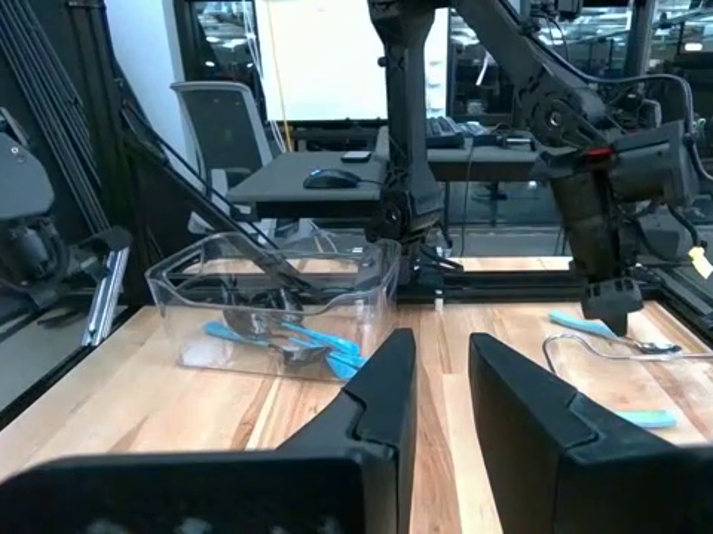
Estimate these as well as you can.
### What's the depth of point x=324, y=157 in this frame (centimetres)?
About 142.8 cm

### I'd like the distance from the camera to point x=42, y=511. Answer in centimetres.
About 3.7 cm

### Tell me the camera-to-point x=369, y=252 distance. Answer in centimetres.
About 65.8 cm

